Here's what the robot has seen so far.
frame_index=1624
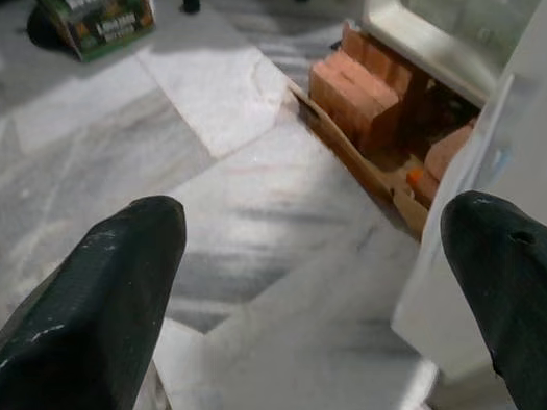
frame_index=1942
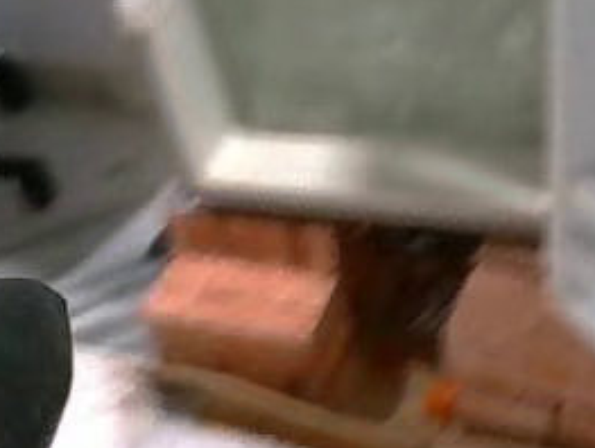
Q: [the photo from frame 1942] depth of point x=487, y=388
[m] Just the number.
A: 0.835
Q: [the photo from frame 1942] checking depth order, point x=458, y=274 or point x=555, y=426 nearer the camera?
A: point x=555, y=426
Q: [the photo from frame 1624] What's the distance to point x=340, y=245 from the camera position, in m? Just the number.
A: 0.846
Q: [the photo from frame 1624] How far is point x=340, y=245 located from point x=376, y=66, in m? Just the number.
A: 0.384
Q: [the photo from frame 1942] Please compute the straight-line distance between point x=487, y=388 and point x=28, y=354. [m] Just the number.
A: 0.785
